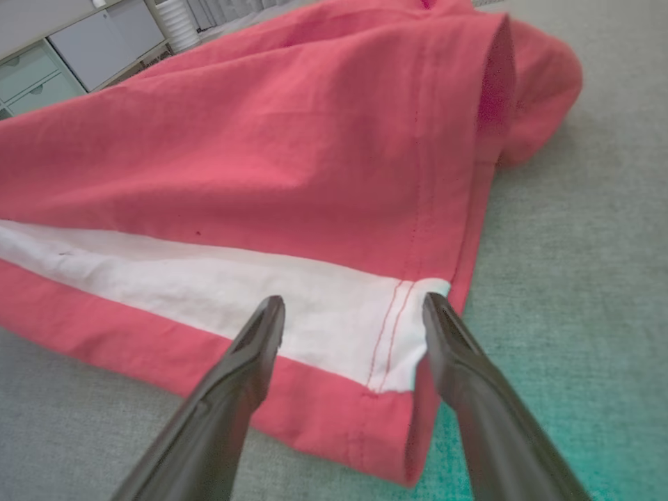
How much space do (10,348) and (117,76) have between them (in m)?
2.698

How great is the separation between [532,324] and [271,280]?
0.311 feet

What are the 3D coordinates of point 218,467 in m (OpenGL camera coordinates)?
(-0.022, -0.041, -0.062)

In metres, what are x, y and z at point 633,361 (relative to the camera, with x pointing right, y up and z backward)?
(0.085, -0.031, -0.089)

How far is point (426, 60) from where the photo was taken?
107mm

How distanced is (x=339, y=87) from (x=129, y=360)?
13.1cm

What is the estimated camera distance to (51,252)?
0.546ft

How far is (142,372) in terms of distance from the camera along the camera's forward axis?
0.134m

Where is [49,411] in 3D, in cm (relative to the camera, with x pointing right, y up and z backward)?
(-13.2, -7.4, -15.3)

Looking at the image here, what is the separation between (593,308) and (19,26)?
3213mm

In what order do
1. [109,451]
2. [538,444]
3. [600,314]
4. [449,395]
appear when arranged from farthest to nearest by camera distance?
[109,451], [600,314], [449,395], [538,444]

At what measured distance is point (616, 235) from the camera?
11.2 centimetres

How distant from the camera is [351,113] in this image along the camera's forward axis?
12.0 cm

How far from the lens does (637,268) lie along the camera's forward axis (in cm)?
10.3

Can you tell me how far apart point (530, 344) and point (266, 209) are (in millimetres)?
107

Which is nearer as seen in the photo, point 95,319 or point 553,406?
point 553,406

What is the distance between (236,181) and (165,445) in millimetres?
102

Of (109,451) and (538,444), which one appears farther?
(109,451)

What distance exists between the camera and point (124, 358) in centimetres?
13.7

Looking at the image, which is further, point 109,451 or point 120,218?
point 120,218

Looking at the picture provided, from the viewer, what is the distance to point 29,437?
15.0 centimetres

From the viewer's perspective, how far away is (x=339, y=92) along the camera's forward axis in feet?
0.391

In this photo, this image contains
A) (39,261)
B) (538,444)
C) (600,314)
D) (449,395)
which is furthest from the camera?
(39,261)
